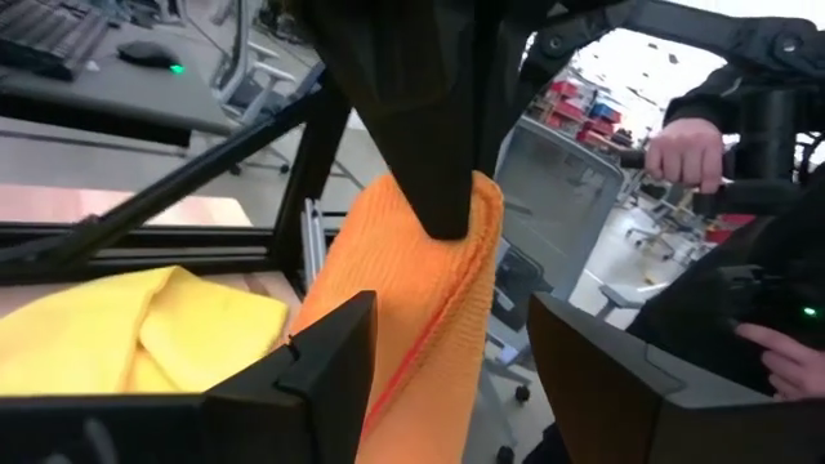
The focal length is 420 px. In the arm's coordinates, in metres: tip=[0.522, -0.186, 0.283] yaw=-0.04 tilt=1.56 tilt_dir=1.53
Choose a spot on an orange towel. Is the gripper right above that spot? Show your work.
Orange towel: at (431, 276)
Spot straight below the gripper: (441, 335)
Offset right in the picture ≈ -0.008 m
Offset up in the picture ≈ 0.008 m
Picture right, in the arm's axes = (cos(yaw), sin(yaw)) = (cos(-0.04), sin(-0.04)) = (0.999, -0.040)
Picture up, in the arm's axes = (-sin(yaw), cos(yaw)) = (0.040, 0.999)
Move = offset right × picture right + offset up × picture up = -0.008 × (0.999, -0.040) + 0.008 × (0.040, 0.999) = (-0.008, 0.008) m
Goal = tip + move = (0.522, -0.186) + (-0.008, 0.008) = (0.514, -0.178) m
Length of the move = √((-0.008)² + 0.008²) = 0.011 m
Lined up (within 0.02 m)? 0.011 < 0.02, so yes
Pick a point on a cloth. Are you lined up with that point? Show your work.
Cloth: at (152, 330)
Spot straight below the gripper: (441, 335)
Offset right in the picture ≈ -0.175 m
Offset up in the picture ≈ 0.214 m
Picture right, in the arm's axes = (cos(yaw), sin(yaw)) = (cos(-0.04), sin(-0.04)) = (0.999, -0.040)
Picture up, in the arm's axes = (-sin(yaw), cos(yaw)) = (0.040, 0.999)
Move = offset right × picture right + offset up × picture up = -0.175 × (0.999, -0.040) + 0.214 × (0.040, 0.999) = (-0.166, 0.221) m
Goal = tip + move = (0.522, -0.186) + (-0.166, 0.221) = (0.356, 0.035) m
Length of the move = √((-0.166)² + 0.221²) = 0.276 m
Lined up (within 0.02 m)? 0.276 ≥ 0.02, so no
